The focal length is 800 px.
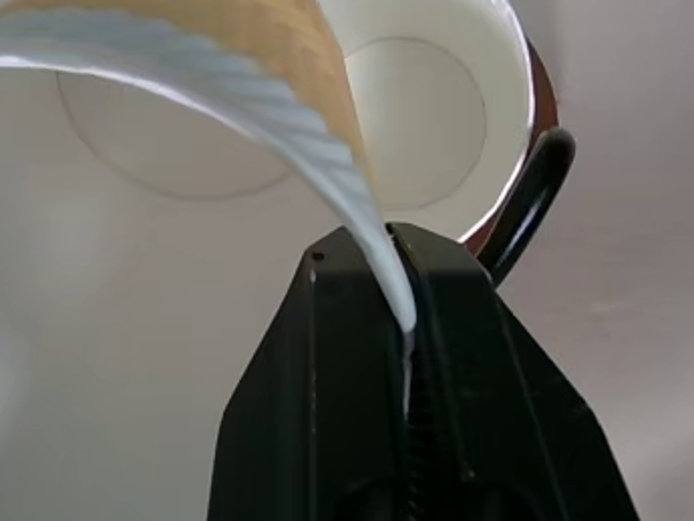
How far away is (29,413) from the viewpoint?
111 mm

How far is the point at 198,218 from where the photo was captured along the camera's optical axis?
15.4cm

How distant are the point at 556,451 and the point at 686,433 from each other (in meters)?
0.227

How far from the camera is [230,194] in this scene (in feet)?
0.515

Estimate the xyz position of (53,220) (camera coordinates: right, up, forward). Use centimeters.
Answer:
(-5.0, 0.7, 13.2)

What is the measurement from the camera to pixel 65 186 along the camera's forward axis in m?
0.135

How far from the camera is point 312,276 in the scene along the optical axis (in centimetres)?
7.4

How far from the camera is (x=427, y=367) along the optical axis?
0.068 metres

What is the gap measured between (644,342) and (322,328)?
8.62 inches

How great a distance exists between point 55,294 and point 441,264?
0.075 meters

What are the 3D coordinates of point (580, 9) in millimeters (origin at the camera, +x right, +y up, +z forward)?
(73, 79, 249)

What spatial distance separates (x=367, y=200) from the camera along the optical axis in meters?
0.074

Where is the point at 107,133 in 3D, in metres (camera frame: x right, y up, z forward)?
(-0.044, 0.023, 0.143)

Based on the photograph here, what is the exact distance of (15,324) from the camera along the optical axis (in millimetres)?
117

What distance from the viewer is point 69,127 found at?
5.30 inches
